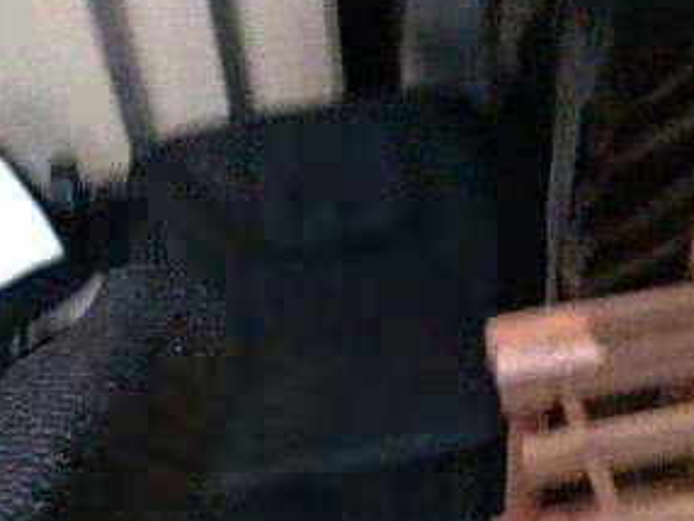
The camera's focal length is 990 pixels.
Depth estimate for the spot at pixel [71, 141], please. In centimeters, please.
Estimated at 110.7 cm.
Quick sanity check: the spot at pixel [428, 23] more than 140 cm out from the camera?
nope
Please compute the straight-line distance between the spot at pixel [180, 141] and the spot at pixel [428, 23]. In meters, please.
About 0.309 m apart.
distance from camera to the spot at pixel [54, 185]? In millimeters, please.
The camera is 1058 mm from the spot at pixel [54, 185].
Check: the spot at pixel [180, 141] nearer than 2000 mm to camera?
yep
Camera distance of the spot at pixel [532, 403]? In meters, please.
Around 0.449 m.
